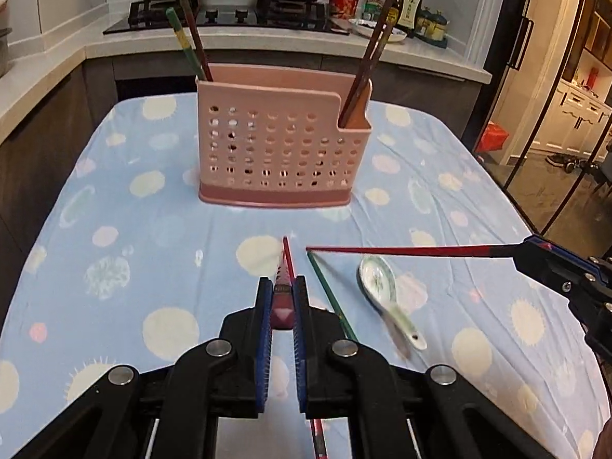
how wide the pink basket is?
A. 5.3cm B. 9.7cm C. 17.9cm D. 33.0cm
C.

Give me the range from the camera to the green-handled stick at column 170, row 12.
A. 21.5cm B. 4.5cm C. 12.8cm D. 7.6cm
A.

